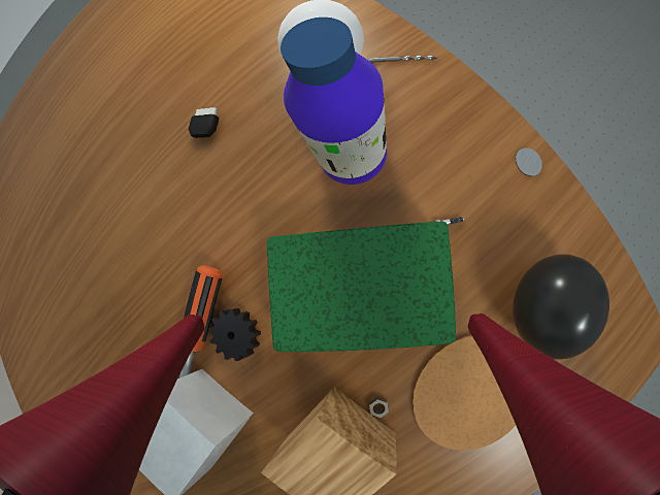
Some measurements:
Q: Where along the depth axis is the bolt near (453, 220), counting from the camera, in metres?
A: 0.208 metres
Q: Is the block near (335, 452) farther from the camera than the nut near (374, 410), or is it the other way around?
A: the nut
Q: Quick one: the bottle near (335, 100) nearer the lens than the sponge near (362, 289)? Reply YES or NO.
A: YES
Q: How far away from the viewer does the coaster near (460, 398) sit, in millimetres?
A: 195 millimetres
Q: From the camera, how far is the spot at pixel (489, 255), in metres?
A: 0.206 metres
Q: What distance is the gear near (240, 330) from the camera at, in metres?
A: 0.221 metres
